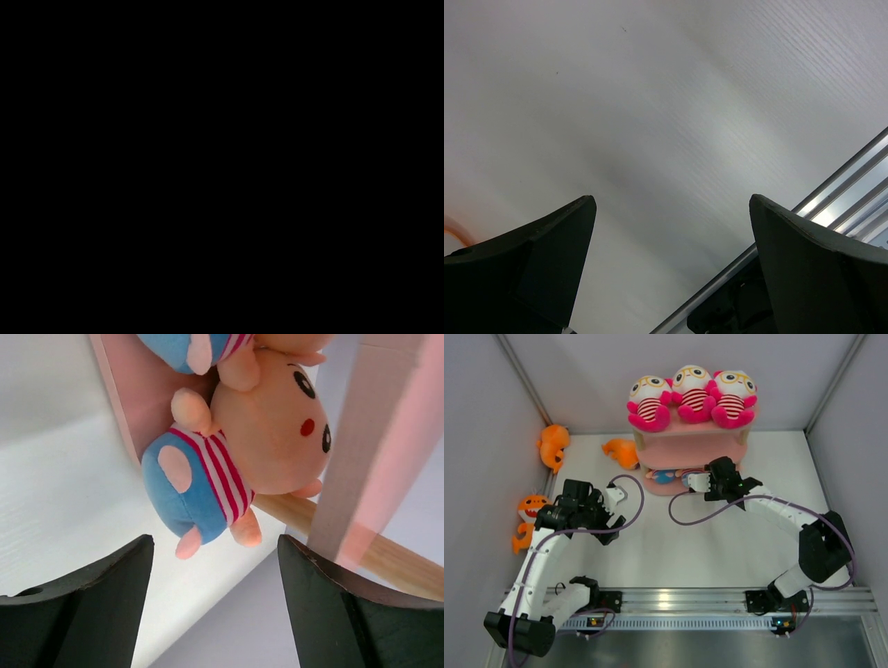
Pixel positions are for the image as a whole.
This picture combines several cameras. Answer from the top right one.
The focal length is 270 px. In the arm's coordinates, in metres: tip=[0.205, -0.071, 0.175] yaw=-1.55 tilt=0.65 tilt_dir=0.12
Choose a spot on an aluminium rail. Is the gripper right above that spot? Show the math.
Aluminium rail: at (832, 201)
Spot straight below the gripper: (683, 152)
Gap right in the picture ≈ 0.173 m
Gap up in the picture ≈ -0.058 m
Picture right, in the arm's axes = (cos(yaw), sin(yaw)) = (cos(-1.55), sin(-1.55)) = (0.021, -1.000)
Picture up, in the arm's axes = (-sin(yaw), cos(yaw)) = (1.000, 0.021)
Move = gap right × picture right + gap up × picture up = 0.173 × (0.021, -1.000) + (-0.058) × (1.000, 0.021) = (-0.054, -0.174) m
Goal = tip + move = (0.205, -0.071) + (-0.054, -0.174) = (0.151, -0.245) m
Distance to move = √((-0.054)² + (-0.174)²) = 0.182 m
Lined up (within 0.02 m)? 0.182 ≥ 0.02, so no
